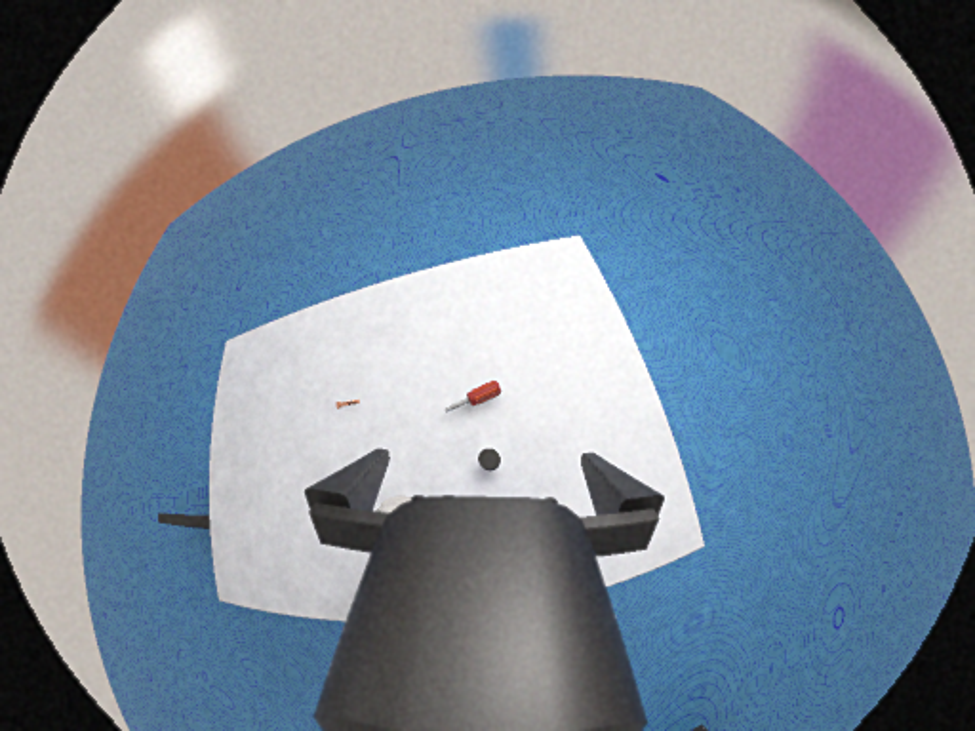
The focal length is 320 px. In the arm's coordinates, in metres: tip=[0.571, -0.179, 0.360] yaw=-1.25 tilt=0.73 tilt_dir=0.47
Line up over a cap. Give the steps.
Cap: at (488, 459)
Where the gripper would land if it went straight down: (514, 494)
Gap right in the picture ≈ -0.036 m
Gap up in the picture ≈ 0.049 m
Picture right, in the arm's axes = (cos(yaw), sin(yaw)) = (cos(-1.25), sin(-1.25)) = (0.315, -0.949)
Picture up, in the arm's axes = (-sin(yaw), cos(yaw)) = (0.949, 0.315)
Move = gap right * picture right + gap up * picture up = -0.036 * (0.315, -0.949) + 0.049 * (0.949, 0.315) = (0.035, 0.050) m
New position = tip + move = (0.571, -0.179) + (0.035, 0.050) = (0.606, -0.129) m
Length of the move = sqrt(0.035^2 + 0.050^2) = 0.061 m
Lined up to begin with (within 0.02 m)? 0.061 >= 0.02, so no
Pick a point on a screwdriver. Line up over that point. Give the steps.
Screwdriver: at (478, 395)
Where the gripper would land if it went straight down: (514, 494)
Gap right in the picture ≈ -0.053 m
Gap up in the picture ≈ 0.146 m
Picture right, in the arm's axes = (cos(yaw), sin(yaw)) = (cos(-1.25), sin(-1.25)) = (0.315, -0.949)
Picture up, in the arm's axes = (-sin(yaw), cos(yaw)) = (0.949, 0.315)
Move = gap right * picture right + gap up * picture up = -0.053 * (0.315, -0.949) + 0.146 * (0.949, 0.315) = (0.122, 0.096) m
New position = tip + move = (0.571, -0.179) + (0.122, 0.096) = (0.693, -0.083) m
Length of the move = sqrt(0.122^2 + 0.096^2) = 0.155 m
Lined up to begin with (within 0.02 m)? 0.155 >= 0.02, so no
